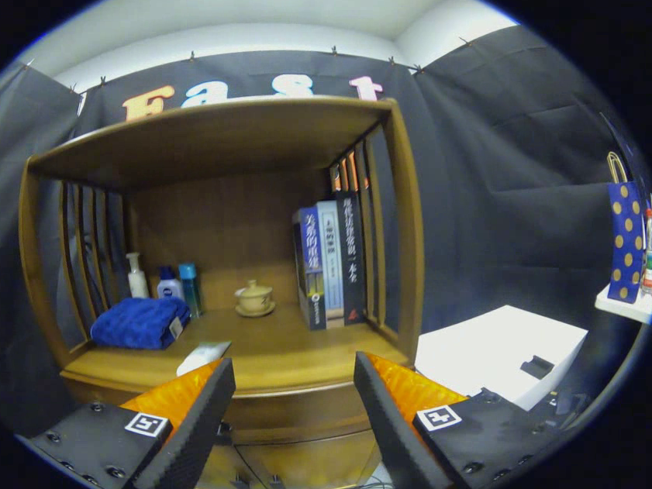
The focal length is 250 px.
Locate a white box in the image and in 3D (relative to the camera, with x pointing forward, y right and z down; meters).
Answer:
(499,353), at (0.449, 0.433, 0.285)

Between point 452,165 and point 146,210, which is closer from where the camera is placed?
point 146,210

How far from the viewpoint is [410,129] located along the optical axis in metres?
1.20

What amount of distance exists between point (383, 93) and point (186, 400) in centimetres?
159.1

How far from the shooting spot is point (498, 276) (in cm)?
102.4

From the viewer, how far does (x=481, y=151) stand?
3.497ft

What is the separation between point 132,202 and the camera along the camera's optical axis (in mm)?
556

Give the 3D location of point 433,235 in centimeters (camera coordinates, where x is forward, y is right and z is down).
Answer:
(119.2, 54.0, -5.4)

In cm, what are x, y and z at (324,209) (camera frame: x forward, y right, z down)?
(46.5, -0.2, -7.4)

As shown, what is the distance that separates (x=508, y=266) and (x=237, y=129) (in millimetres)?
1234

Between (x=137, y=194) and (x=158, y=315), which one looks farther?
(x=137, y=194)

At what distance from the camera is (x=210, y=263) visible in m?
0.62

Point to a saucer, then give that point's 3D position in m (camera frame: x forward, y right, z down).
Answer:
(260, 314), at (0.549, -0.147, 0.184)

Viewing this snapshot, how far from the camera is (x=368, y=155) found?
1.384 feet

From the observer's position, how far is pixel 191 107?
24.4 cm

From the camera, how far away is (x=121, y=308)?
407mm

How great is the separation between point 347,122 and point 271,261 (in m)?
0.44

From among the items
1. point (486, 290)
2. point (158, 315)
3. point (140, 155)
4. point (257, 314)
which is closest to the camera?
point (140, 155)

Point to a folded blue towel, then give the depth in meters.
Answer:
(141, 322), 0.362 meters

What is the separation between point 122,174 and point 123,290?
1.090 feet
